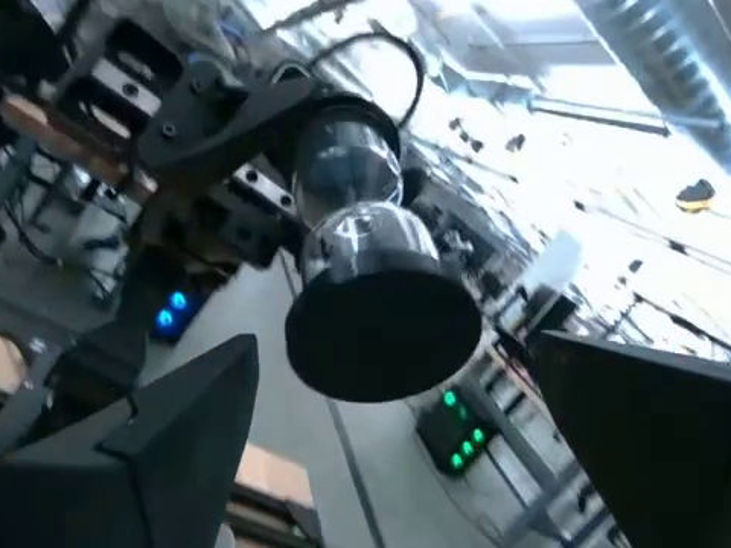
Is the hourglass near column 361, row 242 nearer than 0.2 m to the camera or not?
yep
If I drew a straight line from the hourglass near column 361, row 242 to the point at column 500, row 104, how long would it be? Round it.
Estimated: 5.4 m.
Which is closer to the camera if you compare the point at column 504, row 375 and the point at column 54, row 289?
The point at column 54, row 289.
I'm checking: the point at column 657, row 242 further than 9 m from the camera?
nope
The point at column 678, row 163: more than 9 m from the lens or not?
nope
What is the distance between the camera and the point at column 500, row 104? Round it.
Approximately 5.0 m.
which one closer to camera, the point at column 480, row 183 or the point at column 617, row 98?
The point at column 617, row 98 sits closer.
